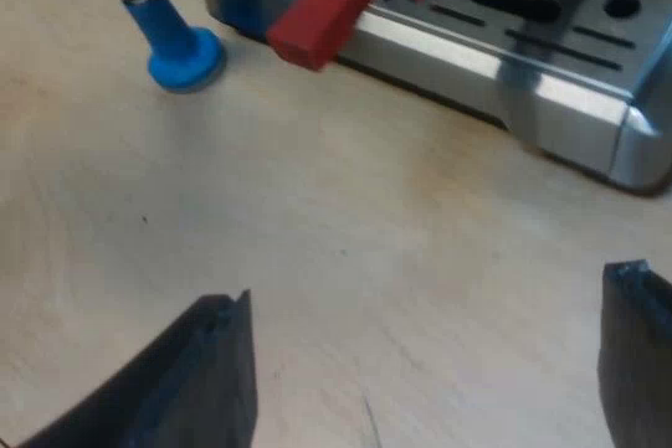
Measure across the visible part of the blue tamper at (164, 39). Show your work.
Physical size ~ 7.5 cm
Opposite edges: (121, 0), (210, 81)
Size in the image = sqrt((210 - 121)**2 + (81 - 0)**2) = 120 px
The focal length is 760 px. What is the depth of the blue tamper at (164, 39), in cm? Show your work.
Distance from the camera = focal length * physical size / size in the image = 760 * 7.5 / 120 = 47.5 cm
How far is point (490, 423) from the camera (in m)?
0.358
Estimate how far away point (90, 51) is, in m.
0.556
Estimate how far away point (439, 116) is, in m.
0.463
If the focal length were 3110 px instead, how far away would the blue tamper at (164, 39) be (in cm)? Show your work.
Distance from the camera = focal length * physical size / size in the image = 3110 * 7.5 / 120 = 194.4 cm
